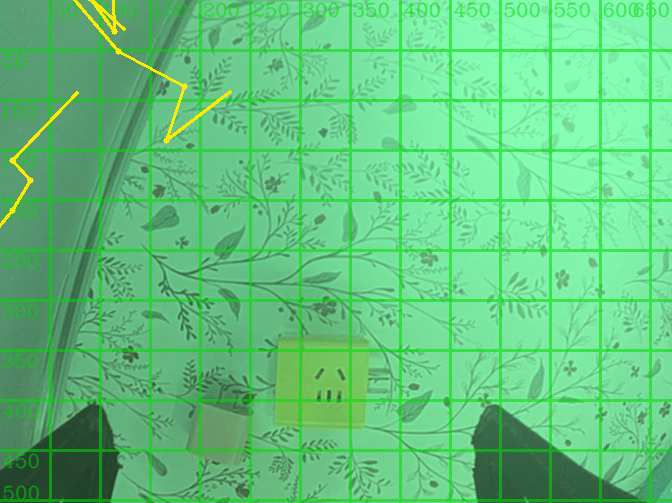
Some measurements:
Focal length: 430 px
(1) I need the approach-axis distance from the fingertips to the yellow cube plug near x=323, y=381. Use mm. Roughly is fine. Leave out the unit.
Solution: 126
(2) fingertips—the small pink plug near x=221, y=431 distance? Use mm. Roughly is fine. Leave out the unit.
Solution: 218
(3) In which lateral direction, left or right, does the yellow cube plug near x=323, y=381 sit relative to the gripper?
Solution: right
